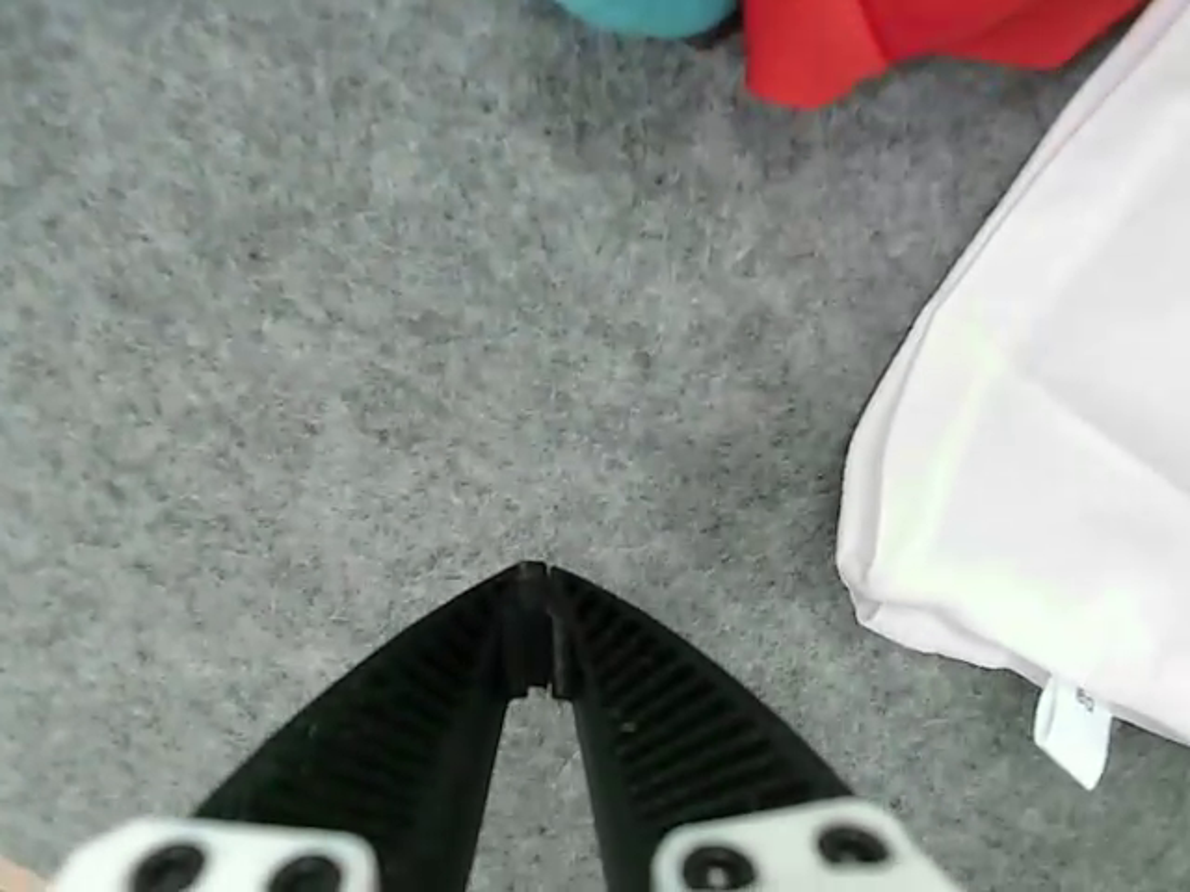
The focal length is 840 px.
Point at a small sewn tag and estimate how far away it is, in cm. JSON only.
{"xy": [1075, 731], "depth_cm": 15.5}
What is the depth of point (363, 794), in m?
0.08
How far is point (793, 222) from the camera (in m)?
0.14
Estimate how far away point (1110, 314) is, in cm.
14.6
